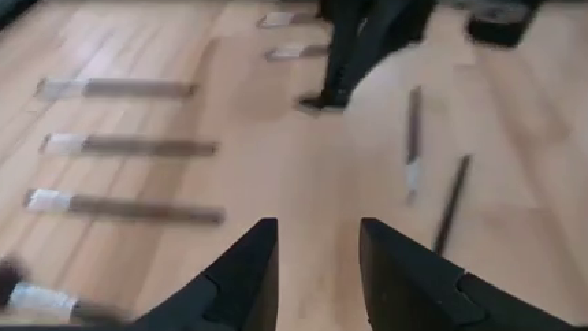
In the gripper's forward direction, the gap from the tips to the round-headed makeup brush measures 11.1 cm.
In its own frame, the gripper should go toward the round-headed makeup brush by 16.8 cm to the left and 9.7 cm down.
